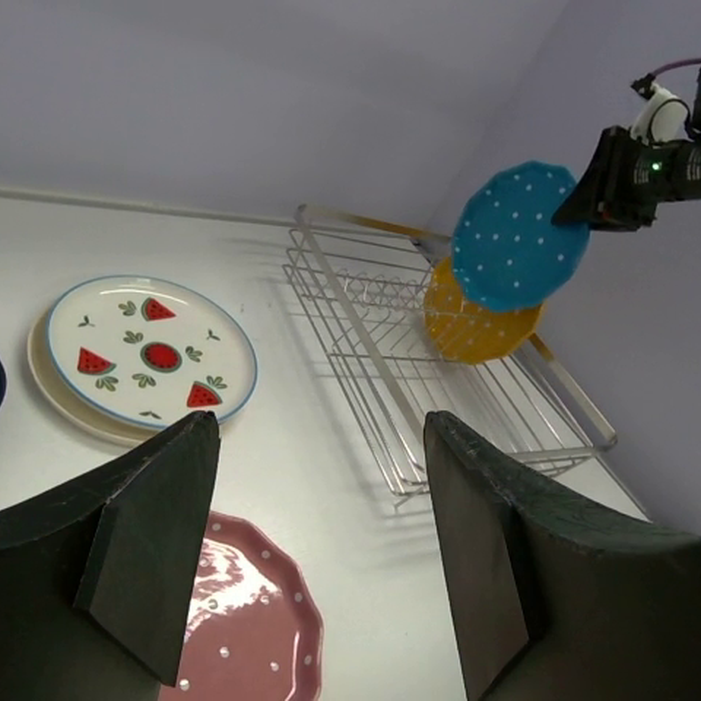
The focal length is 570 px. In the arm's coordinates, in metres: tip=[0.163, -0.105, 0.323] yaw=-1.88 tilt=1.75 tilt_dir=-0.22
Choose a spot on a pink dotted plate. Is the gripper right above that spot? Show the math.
Pink dotted plate: at (254, 619)
Where the gripper would land: below the picture
Gap right in the picture ≈ 0.085 m
Gap up in the picture ≈ 0.102 m
Picture right, in the arm's axes = (cos(yaw), sin(yaw)) = (cos(-1.88), sin(-1.88)) = (-0.304, -0.953)
Picture up, in the arm's axes = (-sin(yaw), cos(yaw)) = (0.953, -0.304)
Move = gap right × picture right + gap up × picture up = 0.085 × (-0.304, -0.953) + 0.102 × (0.953, -0.304) = (0.071, -0.112) m
New position = tip + move = (0.163, -0.105) + (0.071, -0.112) = (0.234, -0.217) m
Length of the move = √(0.071² + (-0.112)²) = 0.133 m
Lined up (within 0.02 m)? 0.133 ≥ 0.02, so no
